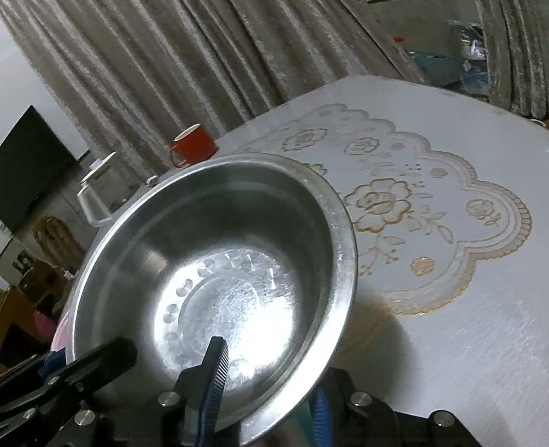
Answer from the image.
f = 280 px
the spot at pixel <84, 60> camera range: 132.6 centimetres
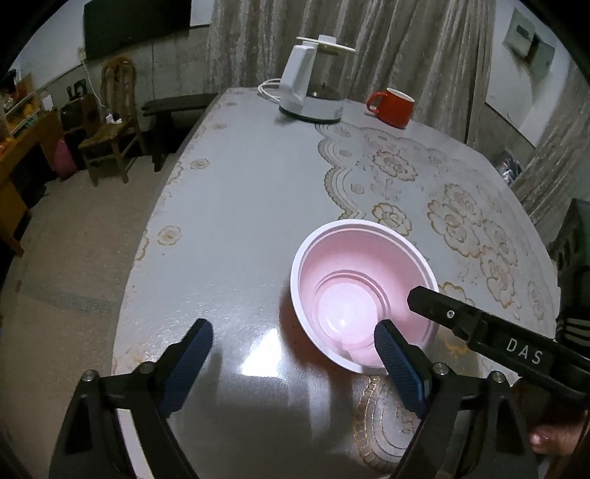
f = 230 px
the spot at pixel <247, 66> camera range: 112.7 centimetres
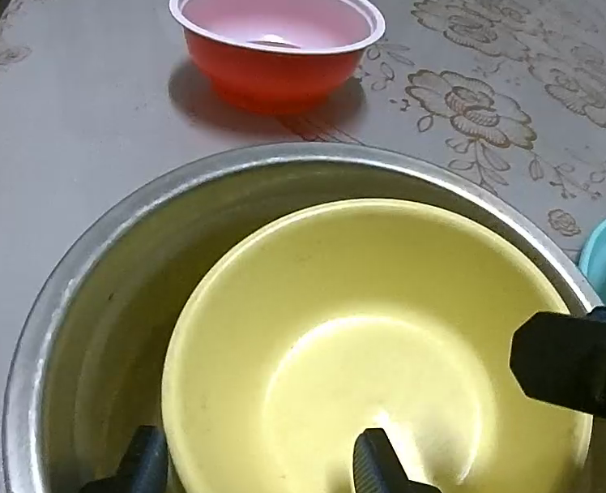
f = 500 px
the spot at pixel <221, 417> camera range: 13.2 centimetres
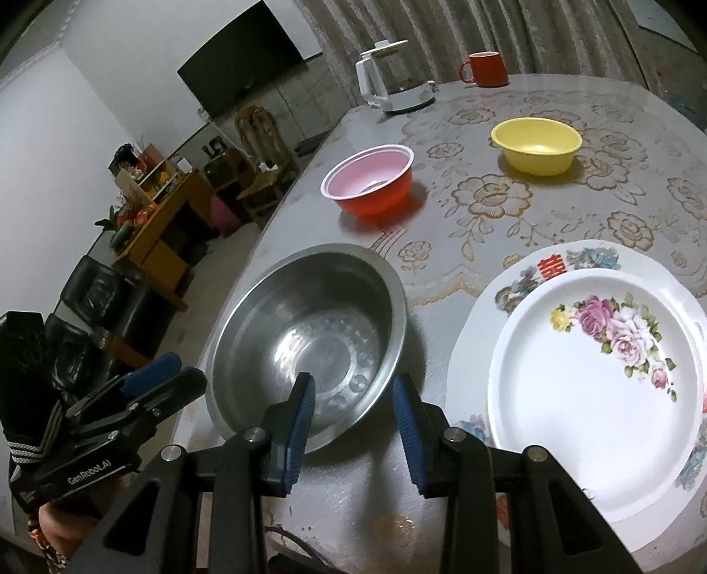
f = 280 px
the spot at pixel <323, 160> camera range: 54.5 centimetres
